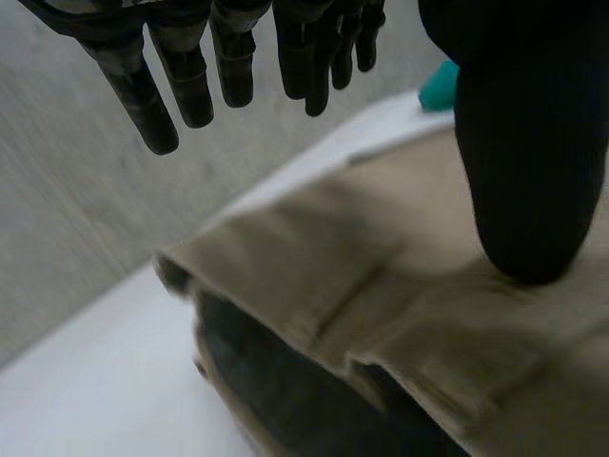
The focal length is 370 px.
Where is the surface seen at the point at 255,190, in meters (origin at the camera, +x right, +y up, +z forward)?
(-0.092, 0.075, 0.688)

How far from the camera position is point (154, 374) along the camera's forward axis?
294 millimetres

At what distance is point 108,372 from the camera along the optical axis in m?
0.336

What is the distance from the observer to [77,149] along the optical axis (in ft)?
1.766

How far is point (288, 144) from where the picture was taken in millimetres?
755

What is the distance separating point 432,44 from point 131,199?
897 millimetres

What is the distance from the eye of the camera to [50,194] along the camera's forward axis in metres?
0.521

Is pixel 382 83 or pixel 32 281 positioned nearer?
pixel 32 281

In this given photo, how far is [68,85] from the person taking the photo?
528 millimetres

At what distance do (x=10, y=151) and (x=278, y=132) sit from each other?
16.87 inches

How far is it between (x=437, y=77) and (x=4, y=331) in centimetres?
68.8

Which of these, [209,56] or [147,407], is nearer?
[147,407]

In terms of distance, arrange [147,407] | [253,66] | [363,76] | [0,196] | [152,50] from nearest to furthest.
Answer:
[147,407], [0,196], [152,50], [253,66], [363,76]

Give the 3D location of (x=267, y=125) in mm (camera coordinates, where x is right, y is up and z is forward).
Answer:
(-73, 207, 724)

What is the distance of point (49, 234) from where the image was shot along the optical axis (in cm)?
52.1

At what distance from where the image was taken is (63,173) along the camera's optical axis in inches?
20.80

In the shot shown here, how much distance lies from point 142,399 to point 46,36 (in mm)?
518
